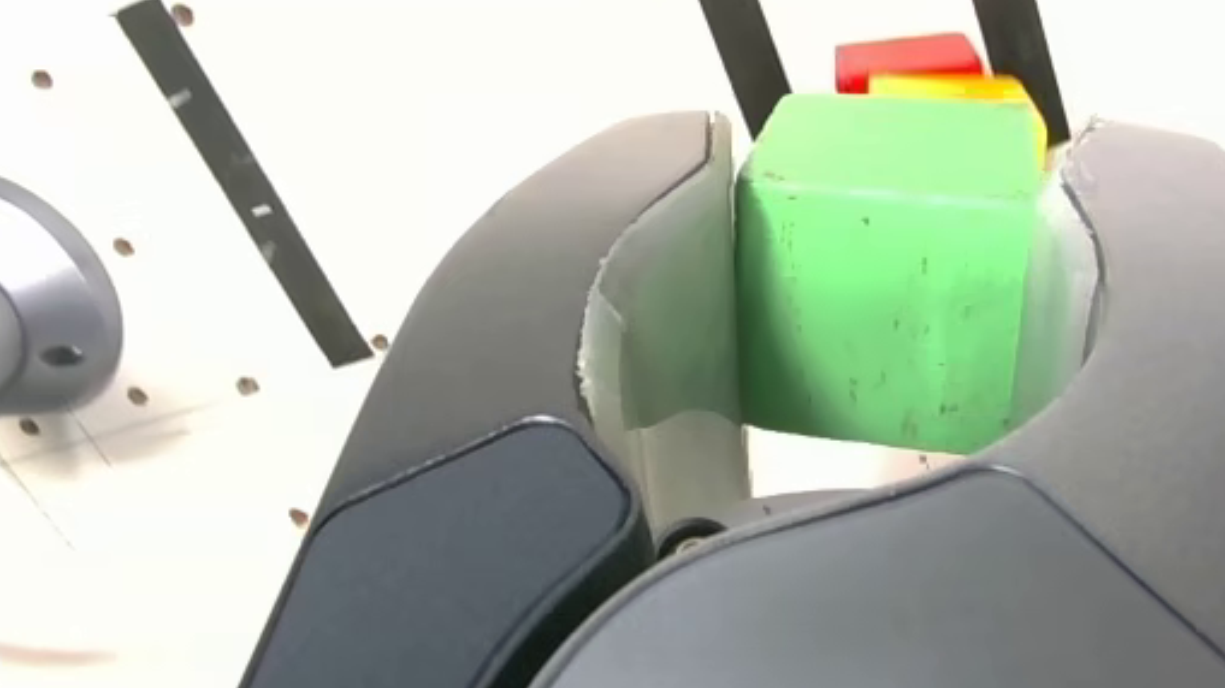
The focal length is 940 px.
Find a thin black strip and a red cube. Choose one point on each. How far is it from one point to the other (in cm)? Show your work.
Thin black strip: pixel (164, 51), depth: about 32.1 cm
Red cube: pixel (944, 51), depth: about 27.2 cm
Gap across the image: about 25.7 cm
Depth gap = 32.1 - 27.2 = 4.9 cm
Total distance = sqrt(gap across the image^2 + depth gap^2) = sqrt(25.7^2 + 4.9^2) = 26.2 cm
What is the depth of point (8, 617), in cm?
44.6
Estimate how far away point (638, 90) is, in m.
0.308
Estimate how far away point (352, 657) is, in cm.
6.0
